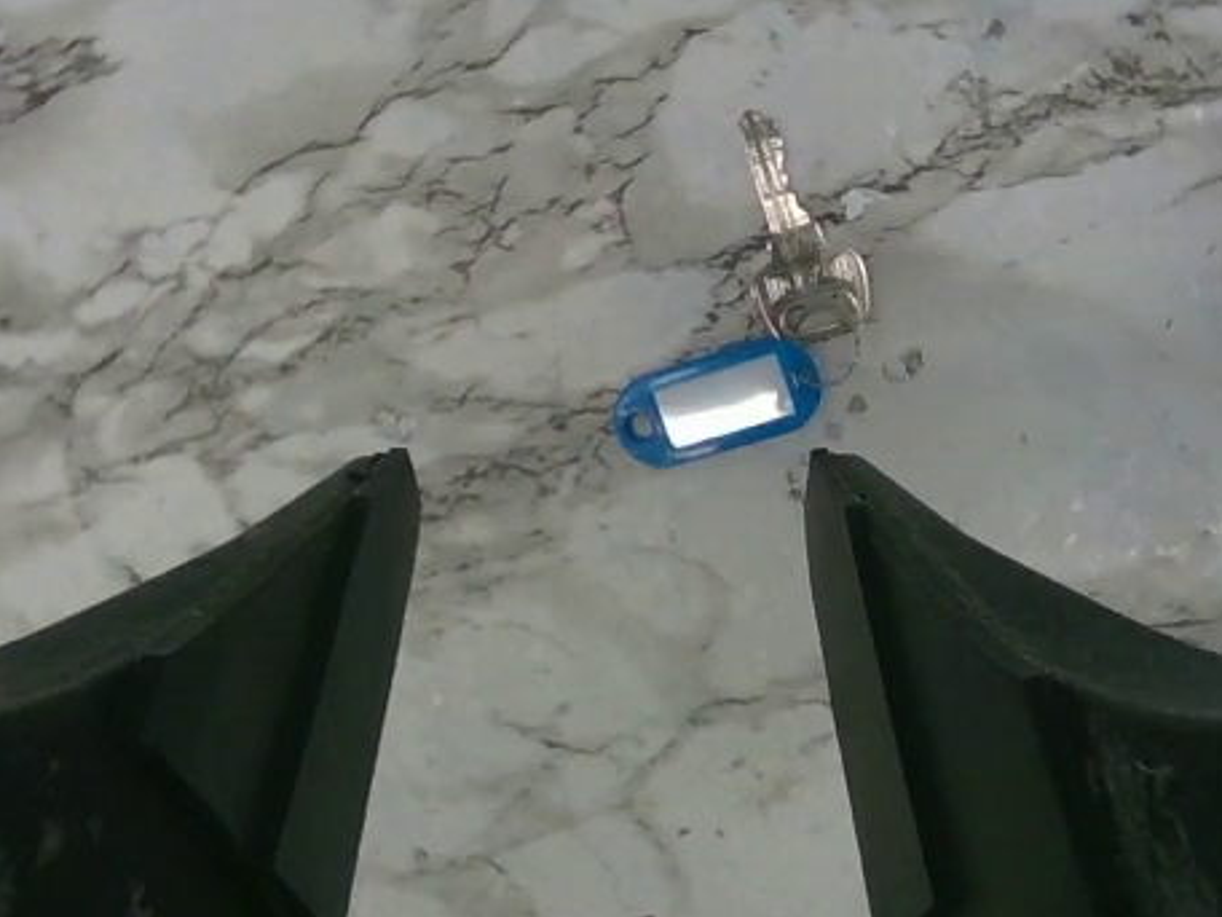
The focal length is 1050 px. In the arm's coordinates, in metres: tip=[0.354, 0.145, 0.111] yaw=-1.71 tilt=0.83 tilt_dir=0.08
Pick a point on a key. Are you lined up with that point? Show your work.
Key: pixel (813, 285)
Going straight down, the gripper lands at: (718, 407)
Error right in the image: about 0.021 m
Error up in the image: about 0.027 m
Image right, in the arm's axes = (cos(yaw), sin(yaw)) = (cos(-1.71), sin(-1.71)) = (-0.139, -0.990)
Image up, in the arm's axes = (-sin(yaw), cos(yaw)) = (0.990, -0.139)
Move = error right * image right + error up * image up = 0.021 * (-0.139, -0.990) + 0.027 * (0.990, -0.139) = (0.024, -0.025) m
Goal = tip + move = (0.354, 0.145) + (0.024, -0.025) = (0.378, 0.120) m
Length of the move = sqrt(0.024^2 + (-0.025)^2) = 0.035 m
Lined up (within 0.02 m)? 0.035 >= 0.02, so no
